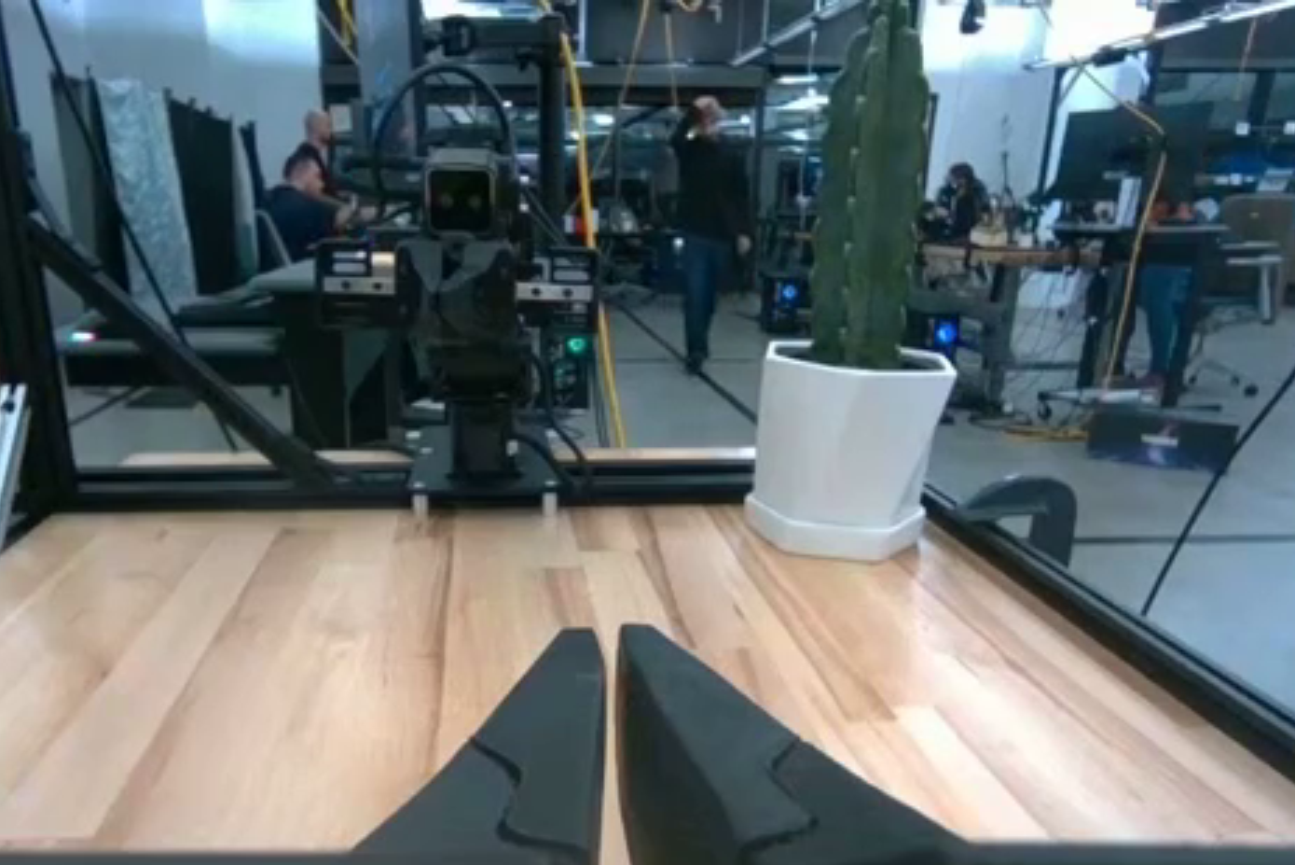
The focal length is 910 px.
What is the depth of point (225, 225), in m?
5.821
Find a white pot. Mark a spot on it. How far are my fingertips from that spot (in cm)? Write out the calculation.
Where the fingertips would meet: at (612, 662), depth: about 10.9 cm
White pot: at (846, 432), depth: about 62.4 cm
Forward = object depth - fingertip depth = 62.4 - 10.9 = 51.5 cm
Right of the fingertips: about 21.2 cm
Down from the fingertips: about -7.1 cm
Straight-line distance = sqrt(forward^2 + right^2 + down^2) = sqrt(51.5^2 + 21.2^2 + (-7.1)^2) = 56.1 cm
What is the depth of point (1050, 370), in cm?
509.3
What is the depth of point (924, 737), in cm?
44.1
